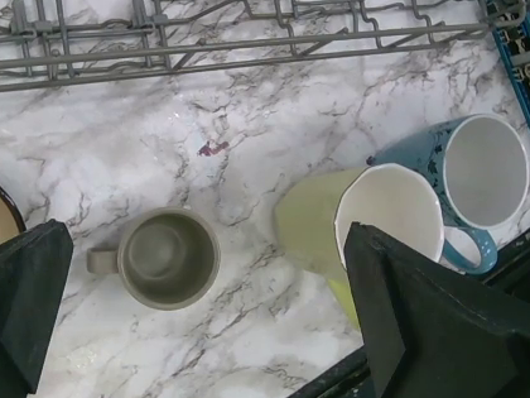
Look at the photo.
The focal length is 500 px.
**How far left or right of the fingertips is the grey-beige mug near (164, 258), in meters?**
Left: 0.040 meters.

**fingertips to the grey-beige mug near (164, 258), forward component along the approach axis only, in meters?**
0.105 meters.

